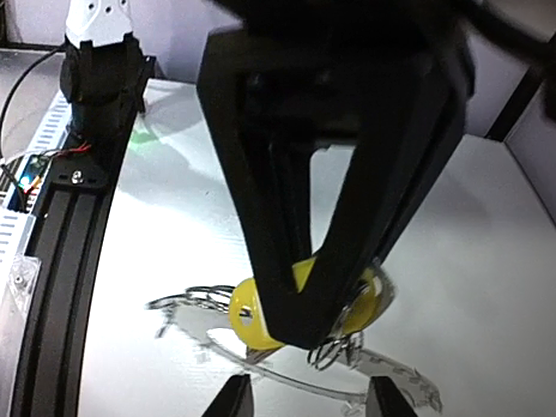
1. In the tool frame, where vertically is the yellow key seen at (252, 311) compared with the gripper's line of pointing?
Up: 0.5 centimetres.
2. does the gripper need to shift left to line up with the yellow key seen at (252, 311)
Yes.
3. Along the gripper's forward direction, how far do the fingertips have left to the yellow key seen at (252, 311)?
2.5 centimetres.
